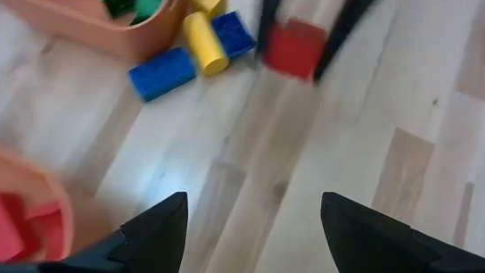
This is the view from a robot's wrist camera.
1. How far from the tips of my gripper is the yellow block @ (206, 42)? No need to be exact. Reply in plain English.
The gap is 24 cm.
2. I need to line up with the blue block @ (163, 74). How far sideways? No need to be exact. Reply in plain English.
About 8 cm left, I think.
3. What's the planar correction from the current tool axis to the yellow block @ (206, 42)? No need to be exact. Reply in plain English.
To line the gripper up with the yellow block @ (206, 42) in its own frame, it should move 3 cm left and 7 cm up.
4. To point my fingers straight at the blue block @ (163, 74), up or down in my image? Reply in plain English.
Go up to aim at the blue block @ (163, 74).
